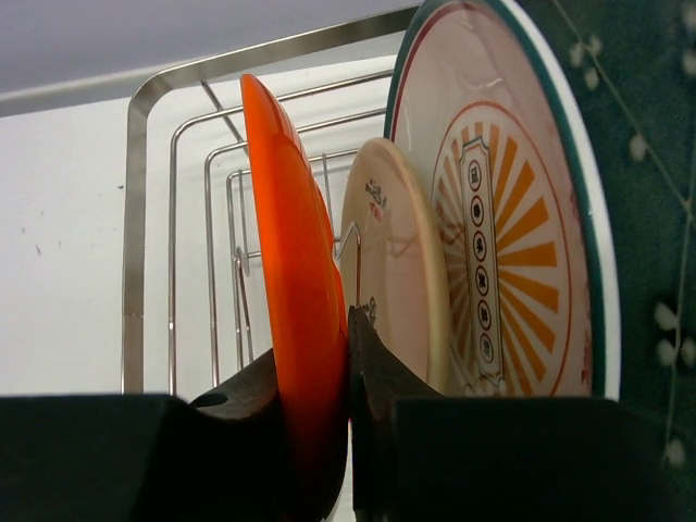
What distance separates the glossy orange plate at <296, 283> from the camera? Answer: Looks like 9 centimeters.
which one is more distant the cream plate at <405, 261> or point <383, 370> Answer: The cream plate at <405, 261>, by depth.
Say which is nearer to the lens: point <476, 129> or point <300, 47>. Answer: Point <476, 129>, I think.
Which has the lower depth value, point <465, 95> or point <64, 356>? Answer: Point <465, 95>, it seems.
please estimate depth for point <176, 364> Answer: I'd say 30 centimeters.
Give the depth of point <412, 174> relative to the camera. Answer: 16 centimeters, roughly.
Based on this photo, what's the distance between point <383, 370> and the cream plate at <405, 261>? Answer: It's about 8 centimeters.
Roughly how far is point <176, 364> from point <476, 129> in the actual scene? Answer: It's about 26 centimeters.
